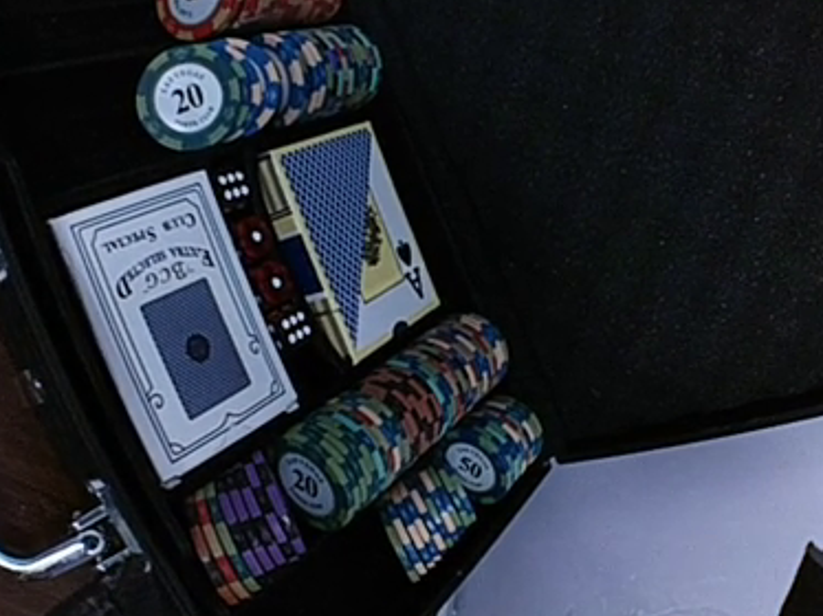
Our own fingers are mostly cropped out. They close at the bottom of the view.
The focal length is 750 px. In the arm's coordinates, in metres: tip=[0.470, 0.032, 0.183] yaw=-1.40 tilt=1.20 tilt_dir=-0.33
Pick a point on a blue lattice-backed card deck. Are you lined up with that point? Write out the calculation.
Blue lattice-backed card deck: pixel (161, 282)
Spot straight below the gripper: (47, 578)
Gap right in the picture ≈ 0.011 m
Gap up in the picture ≈ 0.098 m
Picture right, in the arm's axes = (cos(yaw), sin(yaw)) = (cos(-1.40), sin(-1.40)) = (0.170, -0.985)
Picture up, in the arm's axes = (-sin(yaw), cos(yaw)) = (0.985, 0.170)
Move = gap right × picture right + gap up × picture up = 0.011 × (0.170, -0.985) + 0.098 × (0.985, 0.170) = (0.098, 0.006) m
Goal = tip + move = (0.470, 0.032) + (0.098, 0.006) = (0.568, 0.038) m
Length of the move = √(0.098² + 0.006²) = 0.098 m
Lined up (within 0.02 m)? 0.098 ≥ 0.02, so no
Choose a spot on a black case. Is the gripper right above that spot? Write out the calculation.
Black case: pixel (637, 117)
Spot straight below the gripper: (47, 578)
Gap right in the picture ≈ 0.149 m
Gap up in the picture ≈ 0.193 m
Picture right, in the arm's axes = (cos(yaw), sin(yaw)) = (cos(-1.40), sin(-1.40)) = (0.170, -0.985)
Picture up, in the arm's axes = (-sin(yaw), cos(yaw)) = (0.985, 0.170)
Move = gap right × picture right + gap up × picture up = 0.149 × (0.170, -0.985) + 0.193 × (0.985, 0.170) = (0.215, -0.114) m
Goal = tip + move = (0.470, 0.032) + (0.215, -0.114) = (0.685, -0.082) m
Length of the move = √(0.215² + (-0.114)²) = 0.243 m
Lined up (within 0.02 m)? 0.243 ≥ 0.02, so no
